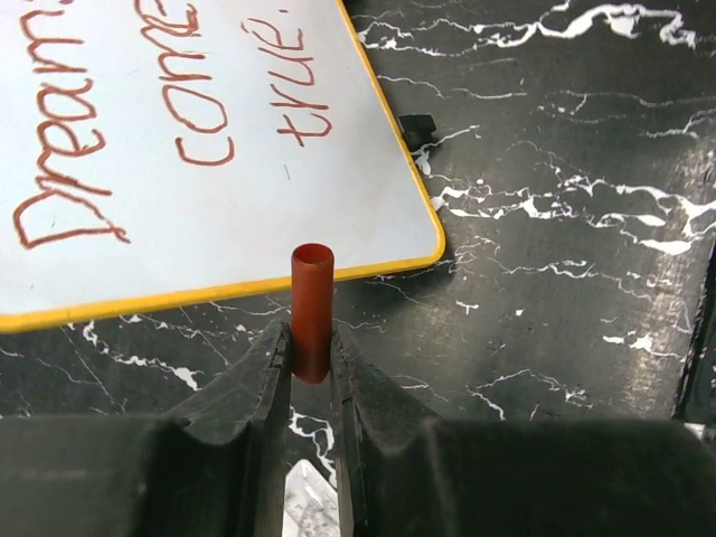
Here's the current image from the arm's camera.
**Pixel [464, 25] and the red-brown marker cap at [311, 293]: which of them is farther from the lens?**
Looks like pixel [464, 25].

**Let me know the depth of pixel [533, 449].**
Looks like 33 mm.

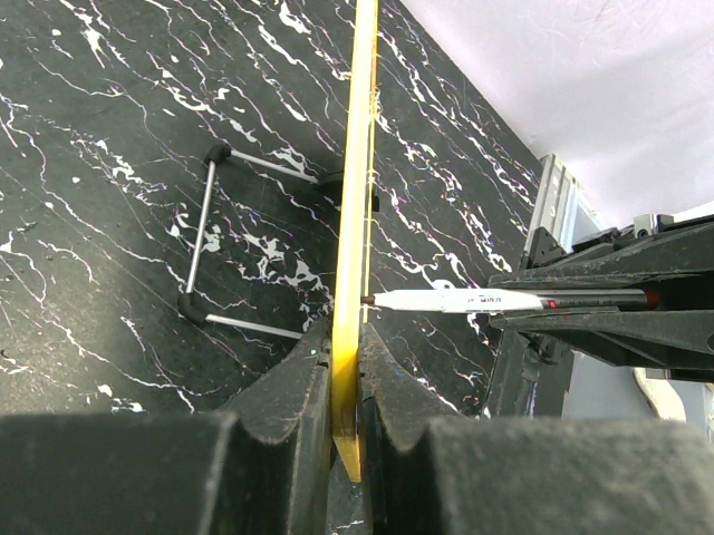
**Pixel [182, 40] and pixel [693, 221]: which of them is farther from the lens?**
Looks like pixel [182, 40].

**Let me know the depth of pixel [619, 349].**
Looks like 225 mm.

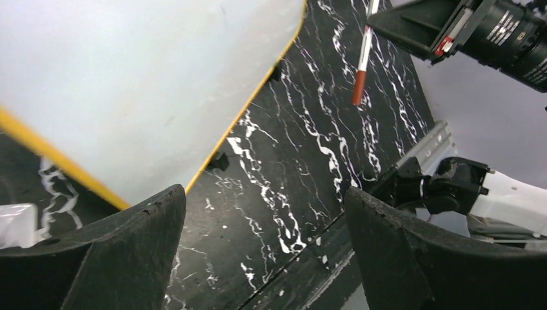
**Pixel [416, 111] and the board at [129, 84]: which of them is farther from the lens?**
Looks like pixel [416, 111].

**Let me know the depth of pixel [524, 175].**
Looks like 642 mm.

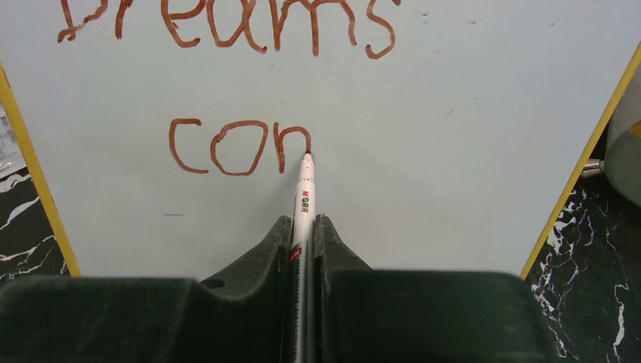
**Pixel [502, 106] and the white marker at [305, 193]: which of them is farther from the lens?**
Looks like pixel [502, 106].

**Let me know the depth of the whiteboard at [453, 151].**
Looks like 210 mm.

